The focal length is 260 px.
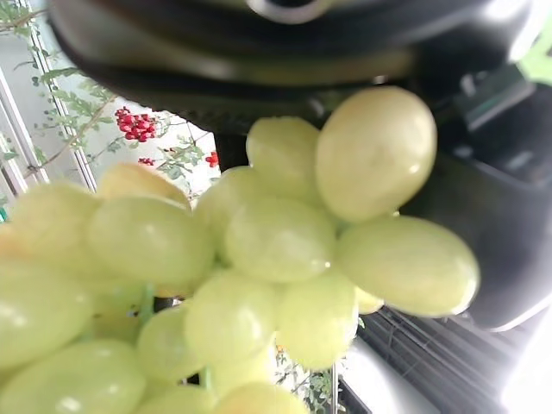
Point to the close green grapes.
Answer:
(259, 285)

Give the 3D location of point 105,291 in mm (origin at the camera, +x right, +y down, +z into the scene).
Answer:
(-51, 22, 72)

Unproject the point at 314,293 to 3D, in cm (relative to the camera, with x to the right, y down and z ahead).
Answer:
(0.6, 2.0, 6.6)

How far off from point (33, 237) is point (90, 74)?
4.1 cm

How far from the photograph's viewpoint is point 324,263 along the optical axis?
0.065 metres

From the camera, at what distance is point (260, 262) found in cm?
6.2

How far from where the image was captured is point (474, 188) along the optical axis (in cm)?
5.6

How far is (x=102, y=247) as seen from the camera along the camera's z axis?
6.0 cm

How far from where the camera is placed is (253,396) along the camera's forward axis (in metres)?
0.067

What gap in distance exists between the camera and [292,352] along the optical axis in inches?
2.65

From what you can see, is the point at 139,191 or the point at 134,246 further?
the point at 139,191

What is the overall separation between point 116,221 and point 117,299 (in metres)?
0.029

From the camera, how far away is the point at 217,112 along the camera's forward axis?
6.3cm

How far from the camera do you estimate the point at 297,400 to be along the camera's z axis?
0.070 meters

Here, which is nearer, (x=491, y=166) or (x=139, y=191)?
(x=491, y=166)

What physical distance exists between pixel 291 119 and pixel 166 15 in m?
0.031

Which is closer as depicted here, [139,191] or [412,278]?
[412,278]
